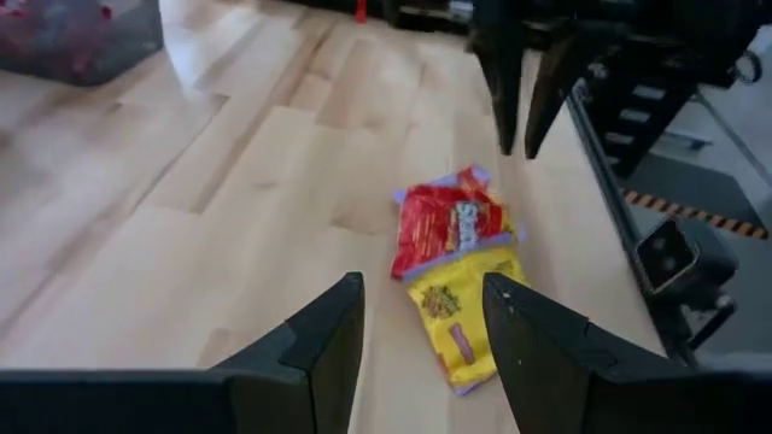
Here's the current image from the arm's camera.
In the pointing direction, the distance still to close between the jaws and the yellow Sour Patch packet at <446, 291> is 11.1 cm.
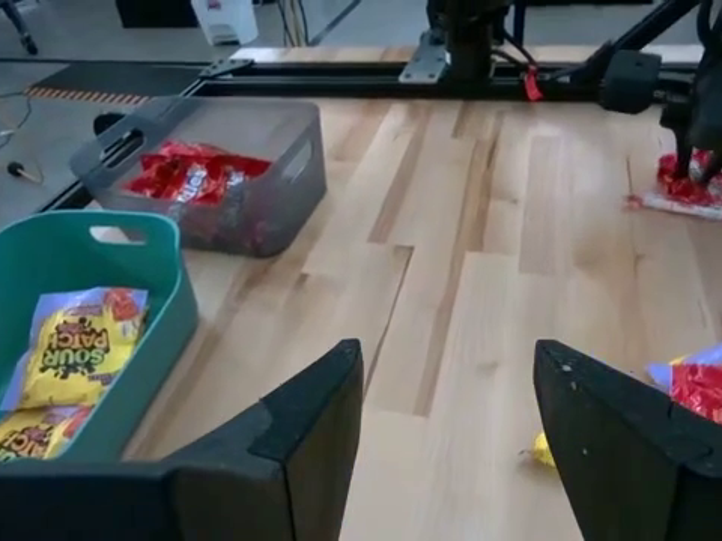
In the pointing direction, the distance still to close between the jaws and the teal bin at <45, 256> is 24.9 cm.
